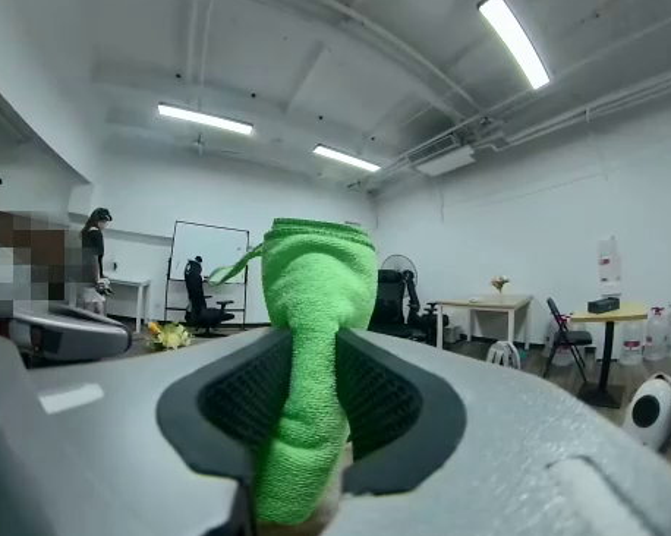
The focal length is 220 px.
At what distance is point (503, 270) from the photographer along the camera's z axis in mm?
2804

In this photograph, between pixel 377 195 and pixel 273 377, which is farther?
pixel 377 195

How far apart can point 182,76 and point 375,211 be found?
4.464 m

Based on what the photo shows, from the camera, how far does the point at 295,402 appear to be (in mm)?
106

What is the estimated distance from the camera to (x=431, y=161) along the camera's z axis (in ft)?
9.793

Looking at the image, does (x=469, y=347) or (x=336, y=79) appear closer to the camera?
(x=336, y=79)

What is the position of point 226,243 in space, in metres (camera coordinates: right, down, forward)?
(-1.685, -0.330, 3.172)

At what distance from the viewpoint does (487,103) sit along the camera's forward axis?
2258 mm

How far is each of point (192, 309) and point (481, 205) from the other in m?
4.260

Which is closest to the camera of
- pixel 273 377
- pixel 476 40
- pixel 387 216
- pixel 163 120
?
pixel 273 377

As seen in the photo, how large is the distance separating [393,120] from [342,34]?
65.74 inches

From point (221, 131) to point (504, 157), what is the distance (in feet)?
14.305

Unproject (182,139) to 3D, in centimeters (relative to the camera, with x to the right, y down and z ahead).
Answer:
(-242.1, -192.9, 260.7)

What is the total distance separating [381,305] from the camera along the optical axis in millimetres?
2889

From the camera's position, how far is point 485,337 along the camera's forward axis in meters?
3.008

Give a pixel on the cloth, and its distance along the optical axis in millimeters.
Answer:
(306,358), 107 millimeters

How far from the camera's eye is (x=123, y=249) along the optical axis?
8.477ft

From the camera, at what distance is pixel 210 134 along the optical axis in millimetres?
2763
